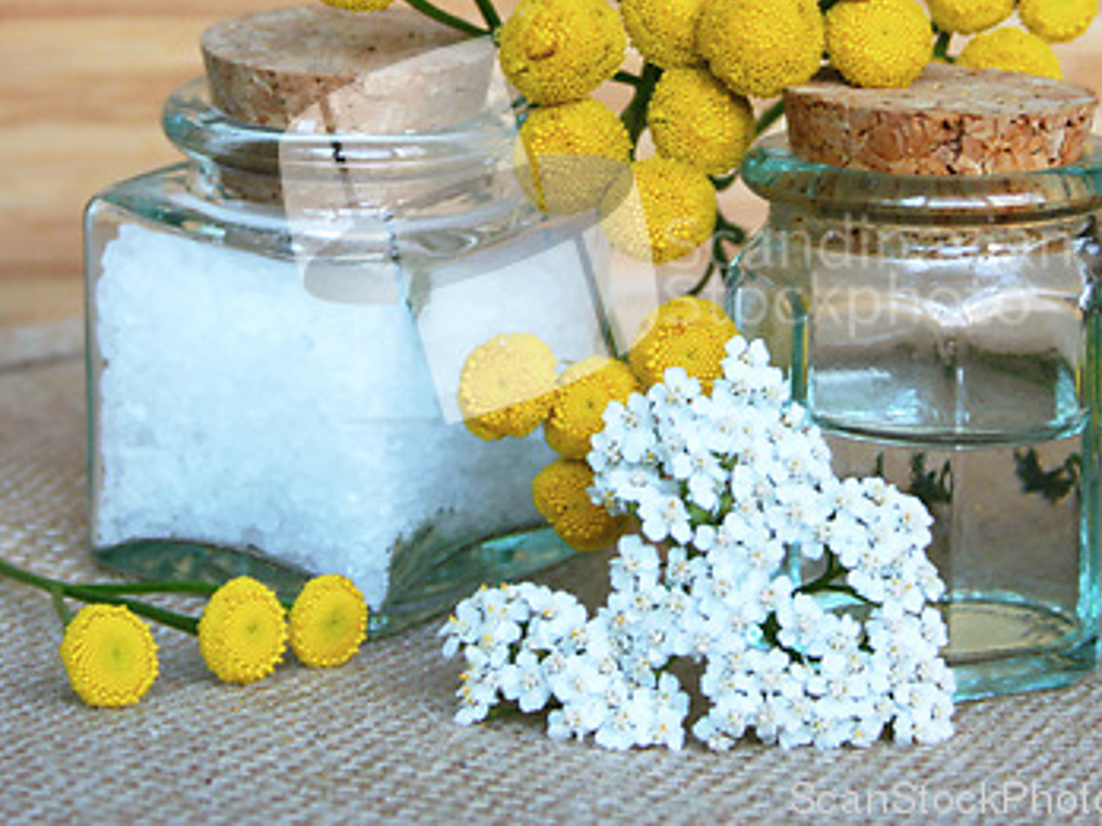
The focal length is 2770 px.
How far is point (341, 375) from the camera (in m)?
0.308
